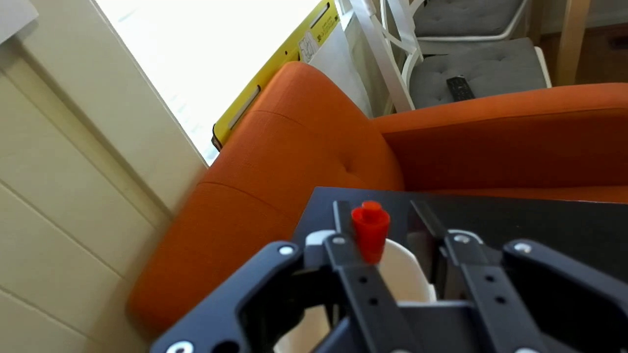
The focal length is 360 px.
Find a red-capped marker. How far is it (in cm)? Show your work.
Position in the image: (371, 218)
Opposite edges: (367, 201), (379, 261)
Apparent size = sqrt((379 - 367)**2 + (261 - 201)**2) = 61 px
True size ~ 2.5 cm
Distance from the camera = focal length * true size / apparent size = 360 * 2.5 / 61 = 14.8 cm
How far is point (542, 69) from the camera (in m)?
1.12
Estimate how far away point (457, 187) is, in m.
0.90
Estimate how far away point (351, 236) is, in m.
0.13
